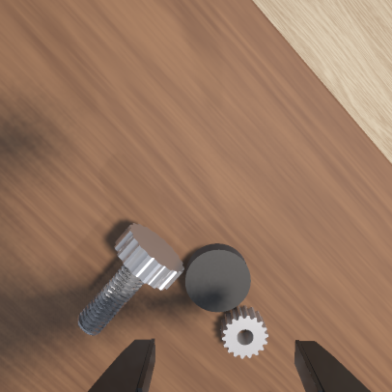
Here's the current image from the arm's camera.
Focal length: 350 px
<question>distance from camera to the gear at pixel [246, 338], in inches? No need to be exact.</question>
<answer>11 in</answer>
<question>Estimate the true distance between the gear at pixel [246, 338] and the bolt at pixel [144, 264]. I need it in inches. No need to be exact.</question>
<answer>4 in</answer>
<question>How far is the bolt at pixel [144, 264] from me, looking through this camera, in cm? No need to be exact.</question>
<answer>22 cm</answer>
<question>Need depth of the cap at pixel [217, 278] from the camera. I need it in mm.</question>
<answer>252 mm</answer>
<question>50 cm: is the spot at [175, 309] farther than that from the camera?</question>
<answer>Nope</answer>
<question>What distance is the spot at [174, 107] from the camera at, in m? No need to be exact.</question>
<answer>0.25 m</answer>
